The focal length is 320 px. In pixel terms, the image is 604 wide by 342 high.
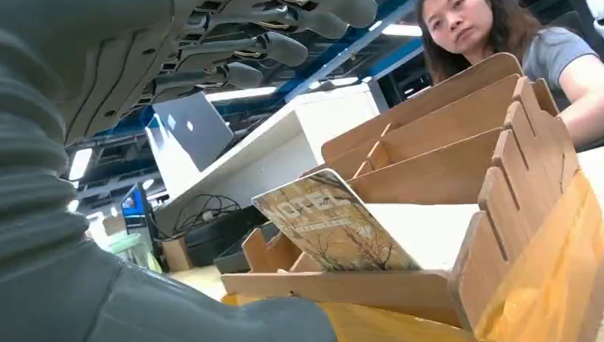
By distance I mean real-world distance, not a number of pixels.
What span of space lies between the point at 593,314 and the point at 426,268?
11.2 cm

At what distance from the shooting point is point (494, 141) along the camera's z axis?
0.496ft

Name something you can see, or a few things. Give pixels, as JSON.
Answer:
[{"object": "hotel card", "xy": [331, 223]}]

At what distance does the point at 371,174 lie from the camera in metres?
0.20

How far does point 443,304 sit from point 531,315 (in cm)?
3.8

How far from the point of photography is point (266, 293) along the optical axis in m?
0.20

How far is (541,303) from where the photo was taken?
0.12m

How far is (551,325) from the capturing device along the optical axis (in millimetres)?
120

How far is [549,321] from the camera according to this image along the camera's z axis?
0.12m

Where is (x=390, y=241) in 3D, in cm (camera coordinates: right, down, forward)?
(3.0, 2.4, 10.8)

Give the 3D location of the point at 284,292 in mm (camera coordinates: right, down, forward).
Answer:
(-10, 68, 178)

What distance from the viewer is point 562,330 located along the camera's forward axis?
12.5 centimetres

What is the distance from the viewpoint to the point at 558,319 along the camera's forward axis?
12.5cm
